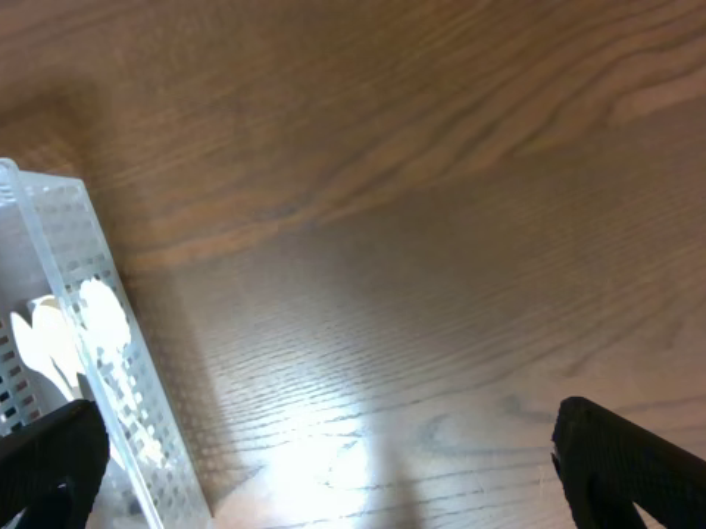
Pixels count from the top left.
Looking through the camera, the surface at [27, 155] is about 35.8 cm away.
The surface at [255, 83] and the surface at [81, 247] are 17.5 cm apart.
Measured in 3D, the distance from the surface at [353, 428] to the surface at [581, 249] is 22.8 cm.
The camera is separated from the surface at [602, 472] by 8.3 cm.
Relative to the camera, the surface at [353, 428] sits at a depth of 39.7 cm.
